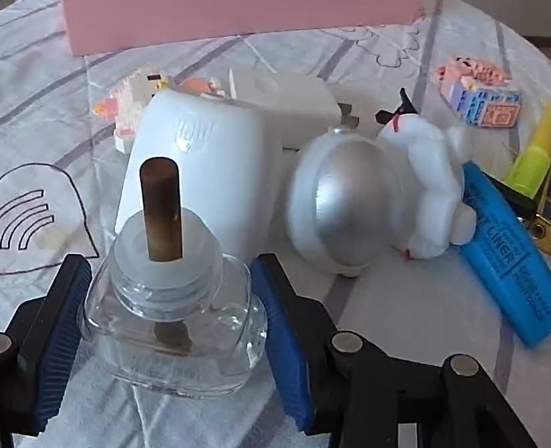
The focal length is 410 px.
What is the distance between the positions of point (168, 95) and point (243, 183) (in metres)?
0.04

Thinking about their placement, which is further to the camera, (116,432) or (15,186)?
(15,186)

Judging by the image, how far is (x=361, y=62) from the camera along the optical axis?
256 mm

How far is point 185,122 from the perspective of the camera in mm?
117

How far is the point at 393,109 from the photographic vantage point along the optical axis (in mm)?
222

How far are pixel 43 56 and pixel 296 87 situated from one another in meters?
0.18

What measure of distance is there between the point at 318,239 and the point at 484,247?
0.229ft

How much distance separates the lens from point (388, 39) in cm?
28.5

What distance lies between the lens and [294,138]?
0.18 metres

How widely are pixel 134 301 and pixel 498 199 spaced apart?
138 millimetres

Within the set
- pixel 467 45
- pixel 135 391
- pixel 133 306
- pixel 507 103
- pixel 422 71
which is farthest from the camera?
pixel 467 45

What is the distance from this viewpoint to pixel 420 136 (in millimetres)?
137

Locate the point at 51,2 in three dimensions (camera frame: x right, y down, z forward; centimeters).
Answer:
(-20.0, -20.4, 29.9)

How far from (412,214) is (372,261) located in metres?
0.02

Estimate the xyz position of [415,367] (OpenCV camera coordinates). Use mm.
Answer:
(32, 31, 83)

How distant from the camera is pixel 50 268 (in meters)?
0.13

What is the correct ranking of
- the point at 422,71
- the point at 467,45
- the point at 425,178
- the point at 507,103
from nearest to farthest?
the point at 425,178 → the point at 507,103 → the point at 422,71 → the point at 467,45

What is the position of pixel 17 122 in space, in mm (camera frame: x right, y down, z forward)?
(-133, -51, 179)

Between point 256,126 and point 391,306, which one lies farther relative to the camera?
point 391,306

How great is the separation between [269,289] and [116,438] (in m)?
0.06

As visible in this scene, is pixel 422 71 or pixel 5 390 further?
pixel 422 71

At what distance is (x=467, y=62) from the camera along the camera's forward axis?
0.23 m

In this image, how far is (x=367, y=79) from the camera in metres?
0.24
